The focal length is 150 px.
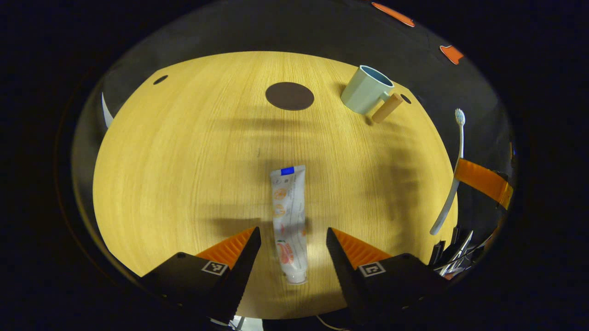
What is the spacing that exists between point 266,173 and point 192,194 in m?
0.12

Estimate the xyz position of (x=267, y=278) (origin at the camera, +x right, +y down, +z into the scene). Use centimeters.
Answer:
(-3.9, 18.1, 15.3)

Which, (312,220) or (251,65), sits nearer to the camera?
(312,220)

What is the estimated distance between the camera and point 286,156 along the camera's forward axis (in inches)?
8.79

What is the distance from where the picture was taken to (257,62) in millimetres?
307

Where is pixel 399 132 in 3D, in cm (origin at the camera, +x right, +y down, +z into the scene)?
(27.6, -10.5, 30.3)

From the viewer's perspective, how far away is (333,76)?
1.104ft

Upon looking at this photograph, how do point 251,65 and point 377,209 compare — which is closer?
point 377,209

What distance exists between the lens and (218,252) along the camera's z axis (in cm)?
9.0

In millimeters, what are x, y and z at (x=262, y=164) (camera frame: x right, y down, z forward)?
(-47, -5, 212)

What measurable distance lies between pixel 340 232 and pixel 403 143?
1.031 feet

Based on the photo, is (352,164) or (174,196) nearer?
(174,196)

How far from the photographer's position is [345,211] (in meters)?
0.21

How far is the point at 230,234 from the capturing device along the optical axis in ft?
0.56

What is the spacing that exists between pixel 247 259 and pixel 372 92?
348mm

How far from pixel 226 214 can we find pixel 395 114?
495 mm

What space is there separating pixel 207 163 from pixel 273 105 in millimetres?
170

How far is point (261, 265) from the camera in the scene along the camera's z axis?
160 millimetres

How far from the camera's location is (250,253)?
0.11 metres

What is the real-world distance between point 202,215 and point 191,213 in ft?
0.07

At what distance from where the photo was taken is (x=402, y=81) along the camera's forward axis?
0.43 m
